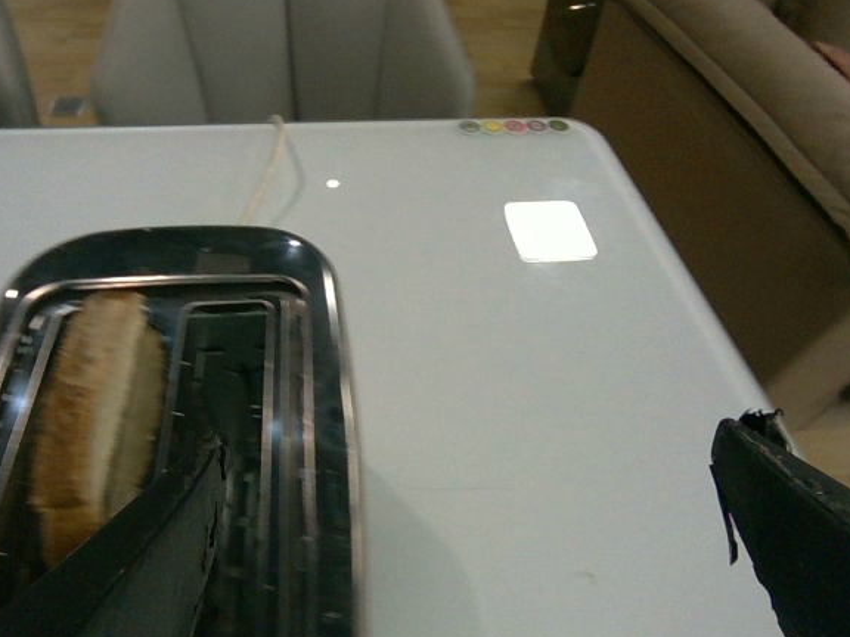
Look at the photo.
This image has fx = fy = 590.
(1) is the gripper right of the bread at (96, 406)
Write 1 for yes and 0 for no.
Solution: 1
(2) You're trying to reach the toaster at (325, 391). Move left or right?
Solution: left
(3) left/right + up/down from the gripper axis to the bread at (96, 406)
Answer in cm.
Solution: left by 10.5, then down by 5.1
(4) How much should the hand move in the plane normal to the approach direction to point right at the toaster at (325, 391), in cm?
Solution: left by 3.7, then down by 7.6
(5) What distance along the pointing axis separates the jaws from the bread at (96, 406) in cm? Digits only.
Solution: 7.0
